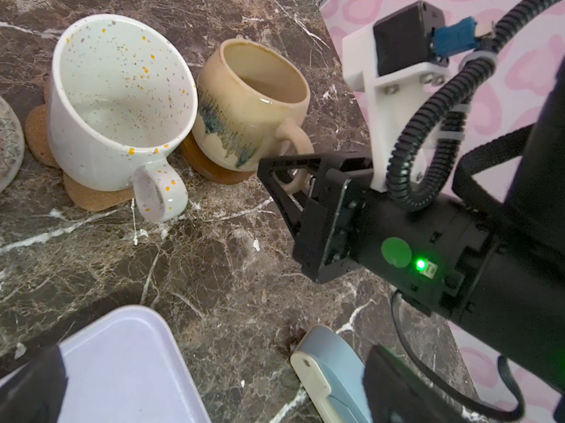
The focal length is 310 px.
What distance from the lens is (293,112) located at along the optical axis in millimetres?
248

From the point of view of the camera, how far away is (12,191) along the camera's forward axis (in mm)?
195

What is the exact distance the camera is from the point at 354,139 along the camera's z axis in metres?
0.511

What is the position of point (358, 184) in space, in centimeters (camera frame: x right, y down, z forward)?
(3.9, -1.4, 18.5)

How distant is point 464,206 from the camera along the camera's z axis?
0.183 m

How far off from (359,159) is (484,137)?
39.9cm

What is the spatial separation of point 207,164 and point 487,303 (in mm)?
227

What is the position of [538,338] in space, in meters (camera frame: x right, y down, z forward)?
(0.098, 0.046, 0.155)

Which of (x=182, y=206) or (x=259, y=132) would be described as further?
(x=259, y=132)

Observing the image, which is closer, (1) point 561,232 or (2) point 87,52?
(1) point 561,232

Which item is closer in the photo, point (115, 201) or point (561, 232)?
point (561, 232)

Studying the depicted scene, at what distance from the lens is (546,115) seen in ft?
0.434

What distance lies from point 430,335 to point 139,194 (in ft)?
1.467

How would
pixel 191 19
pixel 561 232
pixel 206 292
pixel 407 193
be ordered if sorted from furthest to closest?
pixel 191 19, pixel 206 292, pixel 407 193, pixel 561 232

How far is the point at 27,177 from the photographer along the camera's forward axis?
0.203 meters

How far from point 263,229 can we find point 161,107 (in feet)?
0.550

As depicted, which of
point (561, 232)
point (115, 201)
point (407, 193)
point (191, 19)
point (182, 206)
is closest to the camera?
point (561, 232)

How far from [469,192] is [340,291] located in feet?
0.805

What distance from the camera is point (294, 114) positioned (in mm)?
251

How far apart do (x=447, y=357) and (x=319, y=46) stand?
0.466 m

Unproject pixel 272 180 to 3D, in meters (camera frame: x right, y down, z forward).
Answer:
(-0.010, -0.023, 0.256)

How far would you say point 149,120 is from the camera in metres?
0.251

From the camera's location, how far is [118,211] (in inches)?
9.64
